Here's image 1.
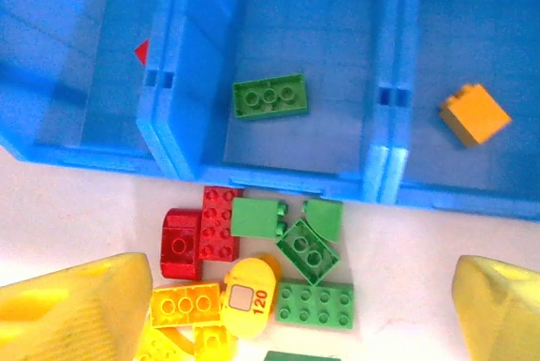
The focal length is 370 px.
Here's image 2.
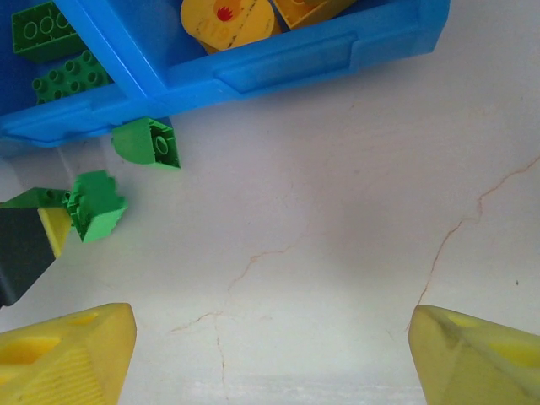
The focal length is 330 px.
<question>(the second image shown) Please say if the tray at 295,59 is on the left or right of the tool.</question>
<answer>right</answer>
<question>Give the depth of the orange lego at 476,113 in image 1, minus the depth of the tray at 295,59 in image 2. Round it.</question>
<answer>12 centimeters</answer>
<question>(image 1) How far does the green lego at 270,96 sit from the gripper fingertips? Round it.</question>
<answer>roughly 25 centimeters</answer>
